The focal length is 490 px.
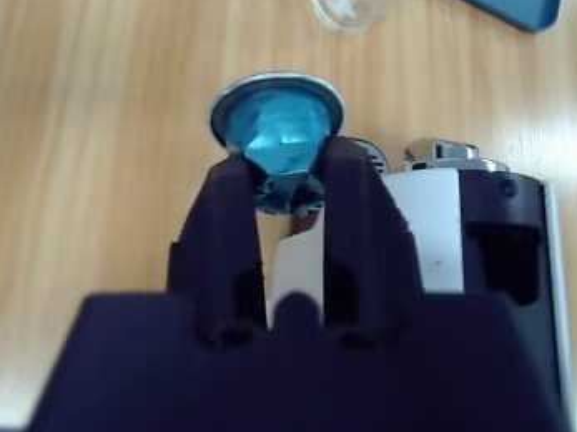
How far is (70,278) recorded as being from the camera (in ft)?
1.20

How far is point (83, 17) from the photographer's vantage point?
395 mm

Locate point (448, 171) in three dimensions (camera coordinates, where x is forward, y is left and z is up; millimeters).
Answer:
(226, -73, 20)

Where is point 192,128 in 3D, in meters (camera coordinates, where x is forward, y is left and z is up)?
(0.408, 0.080, 0.073)

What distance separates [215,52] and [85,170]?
14.9cm

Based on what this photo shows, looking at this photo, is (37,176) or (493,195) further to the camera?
(37,176)

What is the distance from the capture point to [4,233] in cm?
35.7

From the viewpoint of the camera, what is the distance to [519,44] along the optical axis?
0.53 metres

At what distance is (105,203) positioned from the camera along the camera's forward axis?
14.96 inches

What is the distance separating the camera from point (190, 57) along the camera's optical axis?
41.6 centimetres

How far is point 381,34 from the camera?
0.48 metres

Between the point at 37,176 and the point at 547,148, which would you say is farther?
the point at 547,148

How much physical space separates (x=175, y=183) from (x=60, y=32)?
0.15 m

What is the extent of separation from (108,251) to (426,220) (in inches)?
9.83

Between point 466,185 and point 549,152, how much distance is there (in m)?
0.36

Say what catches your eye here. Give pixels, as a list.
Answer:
- teal foil coffee capsule (276,135)

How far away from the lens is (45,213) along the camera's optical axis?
36.7cm

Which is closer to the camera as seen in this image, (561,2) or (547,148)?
(547,148)
